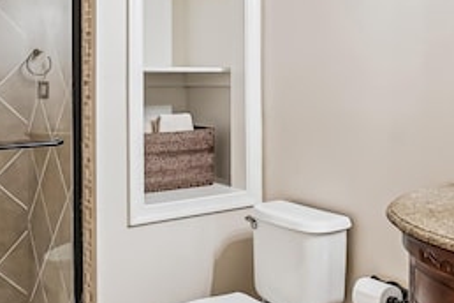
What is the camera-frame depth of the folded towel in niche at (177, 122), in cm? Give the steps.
Edges: (155, 123), (193, 122)
Real size across the line of sight ≈ 17.5 cm
Size in pixels = √((193 - 155)² + (123 - 122)²) = 38 px
Focal length ≈ 580 px
Distance from the camera = focal length × real size / size in pixels = 580 × 17.5 / 38 = 267.1 cm
